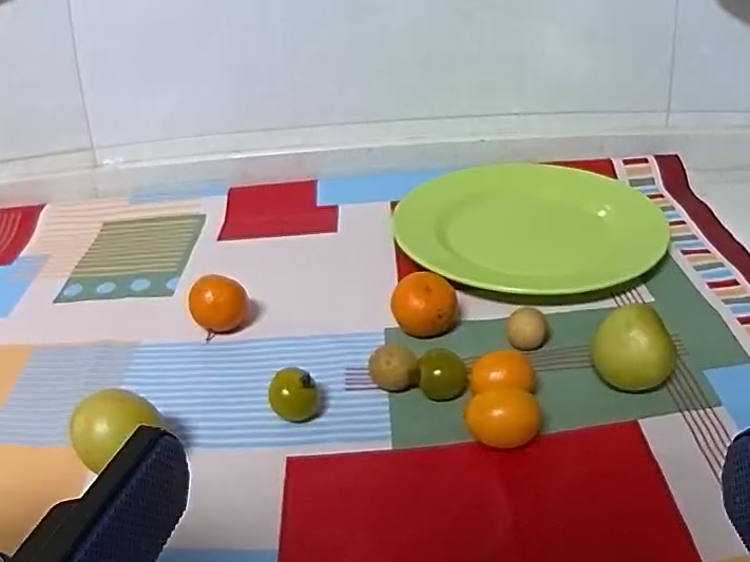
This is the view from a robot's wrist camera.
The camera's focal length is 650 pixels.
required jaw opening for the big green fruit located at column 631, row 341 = 4.5 cm.
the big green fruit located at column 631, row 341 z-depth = 34.0 cm.
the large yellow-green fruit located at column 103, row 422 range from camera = 27.3 cm.
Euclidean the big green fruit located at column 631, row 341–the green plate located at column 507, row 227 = 21.2 cm.
